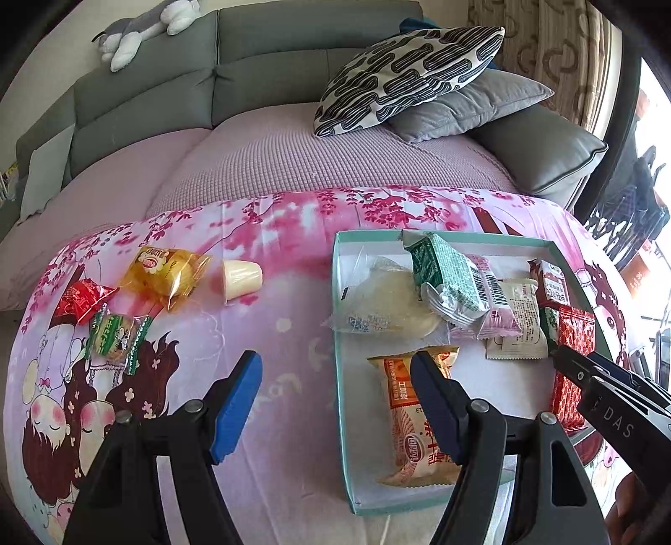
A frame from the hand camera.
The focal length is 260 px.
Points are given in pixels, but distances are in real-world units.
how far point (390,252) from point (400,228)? 0.047m.
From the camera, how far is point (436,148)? 0.410m.
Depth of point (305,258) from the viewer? 0.257m.
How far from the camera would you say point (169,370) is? 0.183m.
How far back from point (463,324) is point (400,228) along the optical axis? 0.127m.
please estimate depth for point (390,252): 0.252m.
